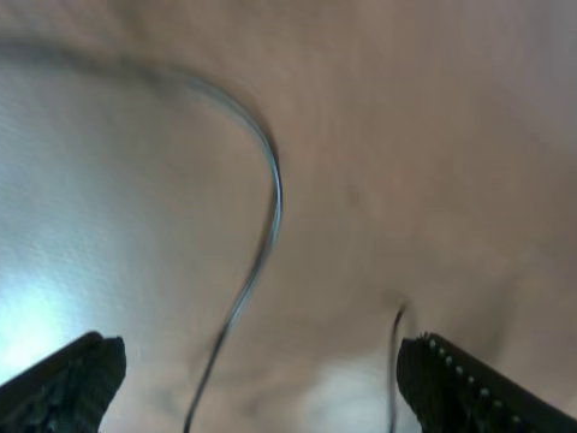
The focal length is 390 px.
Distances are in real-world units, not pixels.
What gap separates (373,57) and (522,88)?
17.9cm

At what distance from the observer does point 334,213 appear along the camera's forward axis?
0.33 meters

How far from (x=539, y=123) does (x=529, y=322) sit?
33.1cm

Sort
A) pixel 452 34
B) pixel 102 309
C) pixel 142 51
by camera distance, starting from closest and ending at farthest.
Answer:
pixel 142 51, pixel 102 309, pixel 452 34

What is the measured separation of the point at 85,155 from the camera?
0.714 feet

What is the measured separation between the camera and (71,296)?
248mm

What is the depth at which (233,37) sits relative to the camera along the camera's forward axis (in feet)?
0.76

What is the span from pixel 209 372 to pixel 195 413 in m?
0.05

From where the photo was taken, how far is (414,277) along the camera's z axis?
415mm

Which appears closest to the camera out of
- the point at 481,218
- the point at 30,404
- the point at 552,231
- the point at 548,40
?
the point at 30,404

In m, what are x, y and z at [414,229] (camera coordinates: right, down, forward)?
(0.120, 0.012, 0.382)

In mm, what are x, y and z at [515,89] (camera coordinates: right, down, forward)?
(207, -116, 369)

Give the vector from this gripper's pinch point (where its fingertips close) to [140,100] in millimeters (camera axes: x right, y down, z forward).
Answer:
(-79, -101, 125)

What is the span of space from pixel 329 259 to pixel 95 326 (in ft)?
0.64

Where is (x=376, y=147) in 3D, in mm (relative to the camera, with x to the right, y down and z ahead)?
(70, -55, 319)

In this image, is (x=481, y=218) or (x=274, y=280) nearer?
(x=274, y=280)

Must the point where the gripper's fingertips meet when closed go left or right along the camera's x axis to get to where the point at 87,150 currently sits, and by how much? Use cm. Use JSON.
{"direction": "left", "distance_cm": 10.9}

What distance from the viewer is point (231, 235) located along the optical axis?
28.7 centimetres

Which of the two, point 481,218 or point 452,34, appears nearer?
point 452,34

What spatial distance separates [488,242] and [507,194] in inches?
2.29

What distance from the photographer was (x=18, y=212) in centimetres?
21.2

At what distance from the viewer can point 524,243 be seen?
0.49 metres

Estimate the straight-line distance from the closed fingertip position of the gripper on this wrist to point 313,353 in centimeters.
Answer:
31.2

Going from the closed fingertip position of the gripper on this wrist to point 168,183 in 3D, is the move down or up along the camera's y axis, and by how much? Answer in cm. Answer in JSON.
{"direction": "up", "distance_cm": 5.5}

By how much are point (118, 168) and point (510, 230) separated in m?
0.43

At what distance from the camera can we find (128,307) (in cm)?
27.1

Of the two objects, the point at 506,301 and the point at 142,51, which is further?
the point at 506,301
